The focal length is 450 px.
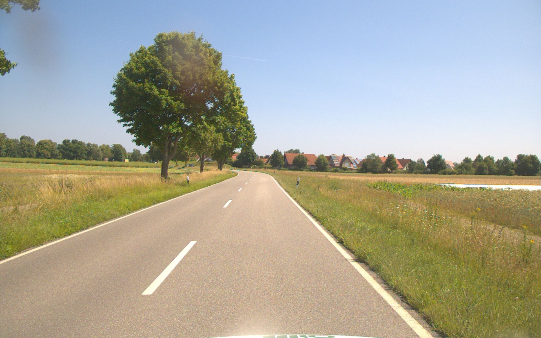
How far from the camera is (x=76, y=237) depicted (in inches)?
397

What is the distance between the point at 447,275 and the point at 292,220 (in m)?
7.45

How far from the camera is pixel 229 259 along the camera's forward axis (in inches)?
302

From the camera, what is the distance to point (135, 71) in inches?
1275

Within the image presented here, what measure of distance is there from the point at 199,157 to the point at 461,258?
199ft

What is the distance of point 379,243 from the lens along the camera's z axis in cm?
820

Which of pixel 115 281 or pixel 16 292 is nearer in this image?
pixel 16 292

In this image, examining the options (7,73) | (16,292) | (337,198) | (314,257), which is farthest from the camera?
(337,198)

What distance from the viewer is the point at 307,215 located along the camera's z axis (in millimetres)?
14801

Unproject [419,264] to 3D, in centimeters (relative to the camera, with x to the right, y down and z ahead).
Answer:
(210, 136, 663)

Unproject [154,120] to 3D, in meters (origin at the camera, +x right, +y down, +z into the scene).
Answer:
(-8.88, -3.24, 33.65)

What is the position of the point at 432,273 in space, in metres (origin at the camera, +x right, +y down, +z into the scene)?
(2.05, 1.33, 5.93)

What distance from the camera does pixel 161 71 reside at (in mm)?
32160

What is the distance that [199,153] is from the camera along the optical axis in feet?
206

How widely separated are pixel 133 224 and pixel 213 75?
82.0 ft

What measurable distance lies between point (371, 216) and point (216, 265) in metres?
7.92

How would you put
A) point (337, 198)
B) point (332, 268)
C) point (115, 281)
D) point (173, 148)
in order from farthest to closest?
1. point (173, 148)
2. point (337, 198)
3. point (332, 268)
4. point (115, 281)

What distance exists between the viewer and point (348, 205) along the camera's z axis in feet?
56.1

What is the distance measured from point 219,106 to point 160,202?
19309 mm

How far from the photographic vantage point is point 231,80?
1412 inches

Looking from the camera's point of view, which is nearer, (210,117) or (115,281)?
(115,281)

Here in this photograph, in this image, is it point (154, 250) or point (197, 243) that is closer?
point (154, 250)

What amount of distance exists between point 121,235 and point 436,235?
6826 millimetres
